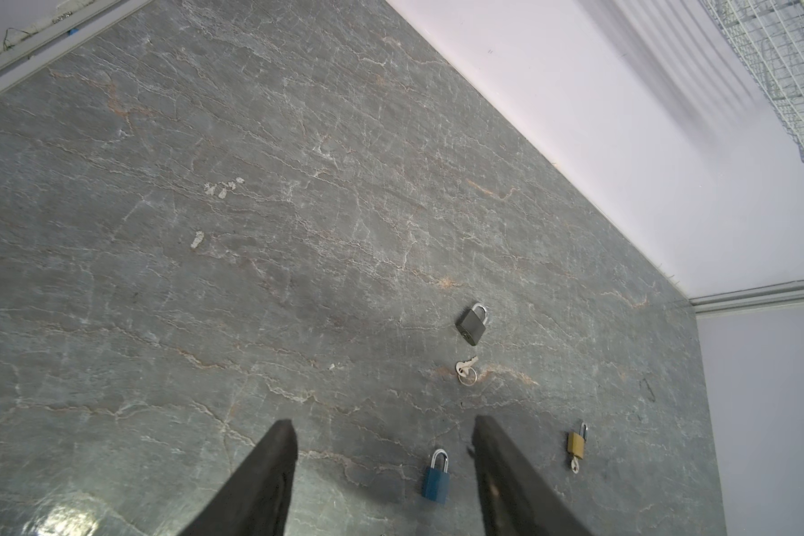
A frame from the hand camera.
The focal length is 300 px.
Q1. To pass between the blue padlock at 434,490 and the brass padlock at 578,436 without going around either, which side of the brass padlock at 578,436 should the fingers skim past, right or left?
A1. left

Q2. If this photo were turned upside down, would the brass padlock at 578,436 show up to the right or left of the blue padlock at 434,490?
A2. left

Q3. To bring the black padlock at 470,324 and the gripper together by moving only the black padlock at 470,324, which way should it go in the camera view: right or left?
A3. left

